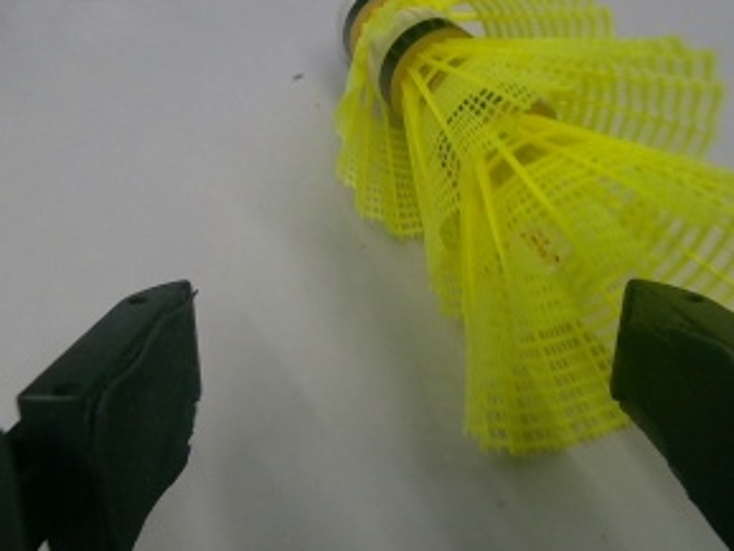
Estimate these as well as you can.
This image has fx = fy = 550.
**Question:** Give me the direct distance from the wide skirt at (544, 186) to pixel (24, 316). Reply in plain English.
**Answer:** roughly 11.4 centimetres

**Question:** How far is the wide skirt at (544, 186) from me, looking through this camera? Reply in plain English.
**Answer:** It's roughly 9.6 centimetres from the lens.

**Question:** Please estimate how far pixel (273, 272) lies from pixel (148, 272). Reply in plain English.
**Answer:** 2.9 centimetres or so.

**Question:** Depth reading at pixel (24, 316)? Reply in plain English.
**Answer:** 12.2 centimetres.

